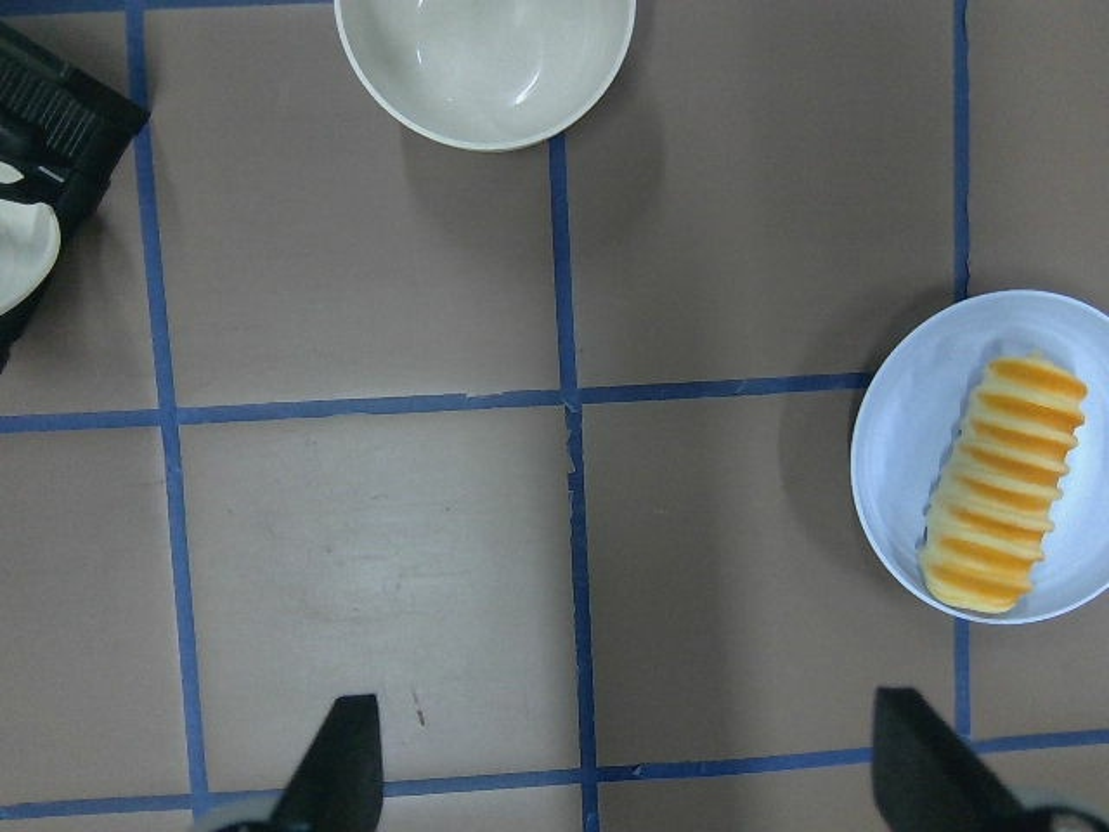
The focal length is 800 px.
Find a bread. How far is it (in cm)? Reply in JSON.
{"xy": [1004, 508], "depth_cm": 46.8}
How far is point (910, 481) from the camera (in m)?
0.489
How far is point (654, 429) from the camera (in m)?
0.491
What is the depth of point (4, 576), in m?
0.496
